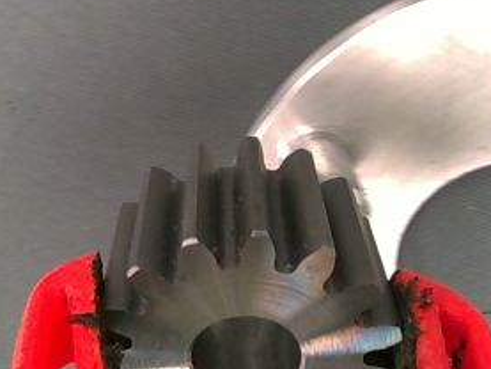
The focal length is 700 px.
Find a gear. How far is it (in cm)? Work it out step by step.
Position in the image: (249, 298)
Edges: (116, 331), (381, 268)
Apparent span = √((381 − 116)² + (331 − 268)²) = 272 px
Actual span ≈ 3.5 cm
Distance from the camera = focal length × actual span ÷ apparent span = 700 × 3.5 ÷ 272 = 9.0 cm
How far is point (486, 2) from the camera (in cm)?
15.0
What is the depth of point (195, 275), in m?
0.085
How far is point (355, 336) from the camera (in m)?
0.088
